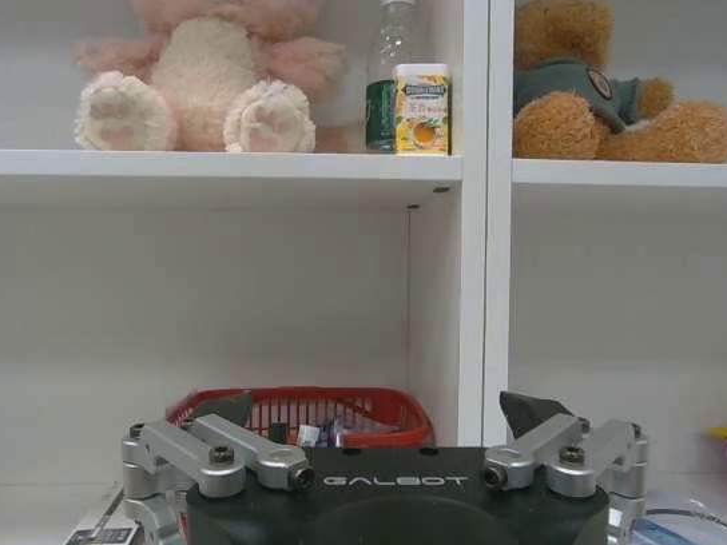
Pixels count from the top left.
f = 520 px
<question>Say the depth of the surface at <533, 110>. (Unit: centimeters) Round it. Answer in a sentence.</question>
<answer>The surface at <533, 110> has a depth from the camera of 42 centimeters.</answer>
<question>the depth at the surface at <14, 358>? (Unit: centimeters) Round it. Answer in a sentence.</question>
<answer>The z-distance from the camera to the surface at <14, 358> is 60 centimeters.</answer>
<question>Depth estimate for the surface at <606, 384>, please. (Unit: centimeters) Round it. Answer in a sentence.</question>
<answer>Relative to the camera, the surface at <606, 384> sits at a depth of 66 centimeters.</answer>
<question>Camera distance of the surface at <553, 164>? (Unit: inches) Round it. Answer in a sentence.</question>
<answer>The surface at <553, 164> has a depth from the camera of 16 inches.</answer>
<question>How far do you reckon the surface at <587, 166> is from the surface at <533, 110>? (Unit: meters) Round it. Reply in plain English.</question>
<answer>Straight-line distance, the surface at <587, 166> to the surface at <533, 110>: 0.06 meters.</answer>
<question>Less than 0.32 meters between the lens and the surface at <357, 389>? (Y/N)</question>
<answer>N</answer>
